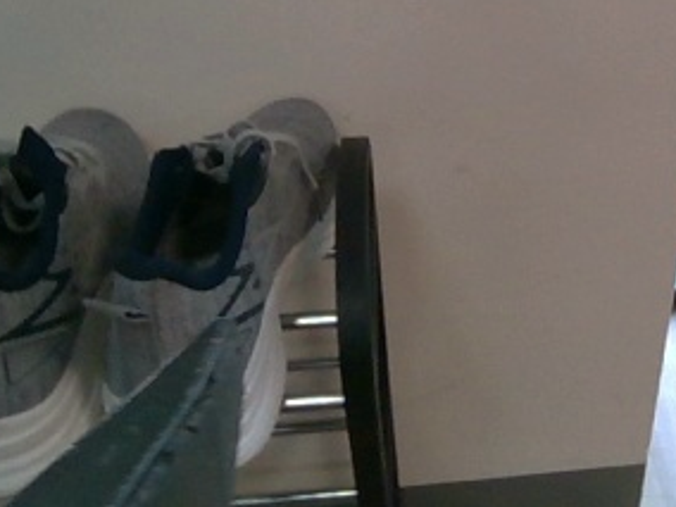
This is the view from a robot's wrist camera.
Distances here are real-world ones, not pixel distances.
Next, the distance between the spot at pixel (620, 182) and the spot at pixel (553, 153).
0.059 m or so.
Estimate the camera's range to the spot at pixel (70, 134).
The spot at pixel (70, 134) sits about 0.580 m away.
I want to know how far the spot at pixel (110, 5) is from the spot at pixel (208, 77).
approx 0.072 m
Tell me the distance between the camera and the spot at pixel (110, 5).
Approximately 0.585 m.
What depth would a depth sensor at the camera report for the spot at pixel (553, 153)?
About 0.644 m from the camera.
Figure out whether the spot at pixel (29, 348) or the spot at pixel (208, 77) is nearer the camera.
It's the spot at pixel (29, 348).
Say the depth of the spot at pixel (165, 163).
It's 0.518 m away.
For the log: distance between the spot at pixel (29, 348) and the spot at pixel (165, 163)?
Roughly 0.114 m in a straight line.
